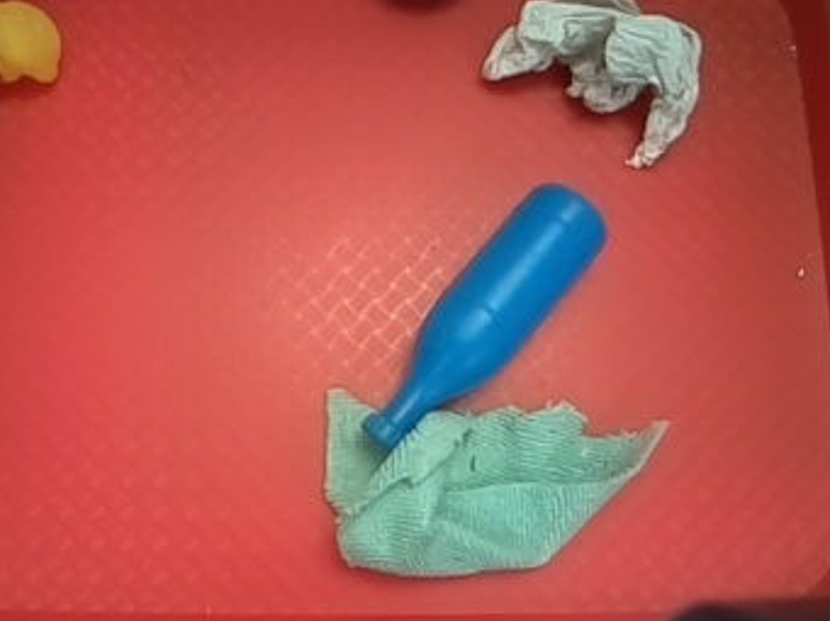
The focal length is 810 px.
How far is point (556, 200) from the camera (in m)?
0.302
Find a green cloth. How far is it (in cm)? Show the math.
Pixel: (473, 485)
Endpoints: (326, 480), (611, 498)
Span in the image = √((611 − 326)² + (498 − 480)²) = 286 px
Actual span ≈ 10.9 cm
Depth = focal length × actual span / span in the image = 810 × 10.9 / 286 = 30.9 cm
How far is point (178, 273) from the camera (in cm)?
32.2
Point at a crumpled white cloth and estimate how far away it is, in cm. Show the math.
Pixel: (607, 47)
Endpoints: (521, 12), (690, 114)
Span in the image = √((690 − 521)² + (114 − 12)²) = 197 px
Actual span ≈ 8.1 cm
Depth = focal length × actual span / span in the image = 810 × 8.1 / 197 = 33.3 cm
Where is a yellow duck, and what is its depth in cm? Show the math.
Pixel: (18, 42)
Endpoints: (20, 1), (20, 81)
Span in the image = 81 − 1 = 80 px
Actual span ≈ 3.2 cm
Depth = focal length × actual span / span in the image = 810 × 3.2 / 80 = 32.4 cm
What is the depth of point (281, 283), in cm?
32.3
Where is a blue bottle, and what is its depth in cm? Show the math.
Pixel: (500, 308)
Endpoints: (376, 447), (585, 199)
Span in the image = √((585 − 376)² + (447 − 199)²) = 324 px
Actual span ≈ 12.2 cm
Depth = focal length × actual span / span in the image = 810 × 12.2 / 324 = 30.5 cm
